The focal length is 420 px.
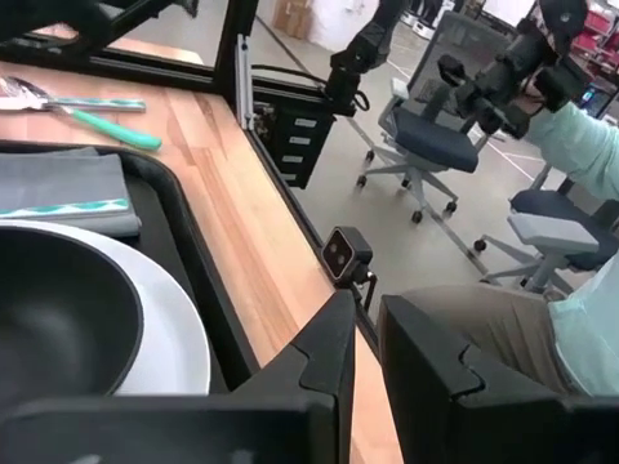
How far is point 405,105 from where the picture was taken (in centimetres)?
288.9

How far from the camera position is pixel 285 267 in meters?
0.457

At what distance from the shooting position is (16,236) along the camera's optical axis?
0.981 ft

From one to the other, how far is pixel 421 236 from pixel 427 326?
2499mm

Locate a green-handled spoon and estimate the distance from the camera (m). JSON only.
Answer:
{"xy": [83, 114], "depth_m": 0.533}

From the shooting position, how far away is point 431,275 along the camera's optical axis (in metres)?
2.224

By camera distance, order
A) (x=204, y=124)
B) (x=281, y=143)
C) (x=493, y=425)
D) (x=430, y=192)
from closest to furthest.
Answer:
(x=493, y=425), (x=204, y=124), (x=281, y=143), (x=430, y=192)

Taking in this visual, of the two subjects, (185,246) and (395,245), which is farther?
(395,245)

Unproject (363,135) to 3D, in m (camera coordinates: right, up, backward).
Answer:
(0.428, 0.762, -3.307)

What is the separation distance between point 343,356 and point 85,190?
418 mm

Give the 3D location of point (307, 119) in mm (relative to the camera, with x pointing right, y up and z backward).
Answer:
(-3, 229, -853)

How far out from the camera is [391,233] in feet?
7.887

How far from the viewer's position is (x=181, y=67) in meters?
0.727

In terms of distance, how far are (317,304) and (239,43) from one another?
476mm

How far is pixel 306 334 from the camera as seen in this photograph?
0.079 metres

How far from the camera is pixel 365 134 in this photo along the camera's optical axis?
329.4 cm

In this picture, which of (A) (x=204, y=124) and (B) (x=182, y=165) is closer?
(B) (x=182, y=165)

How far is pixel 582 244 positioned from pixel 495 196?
249.0 cm
